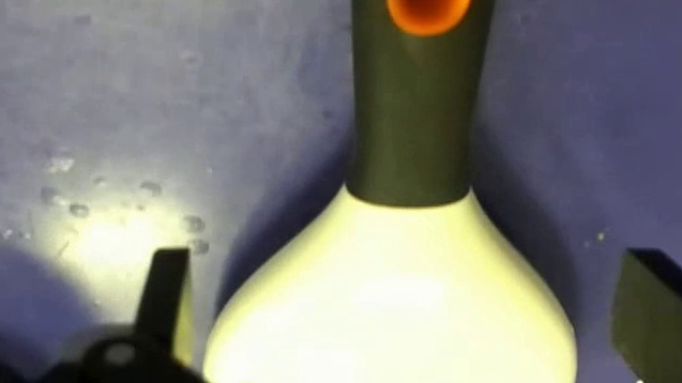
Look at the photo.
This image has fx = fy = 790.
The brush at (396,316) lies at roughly 27.0 centimetres from the camera.
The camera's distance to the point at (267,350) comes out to 28.7 centimetres.
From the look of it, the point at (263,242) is 28.7 centimetres from the camera.
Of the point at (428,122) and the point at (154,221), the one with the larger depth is the point at (154,221).
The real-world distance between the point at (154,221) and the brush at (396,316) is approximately 9.2 centimetres.
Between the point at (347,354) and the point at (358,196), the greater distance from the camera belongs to the point at (347,354).
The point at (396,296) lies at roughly 26.4 centimetres from the camera.
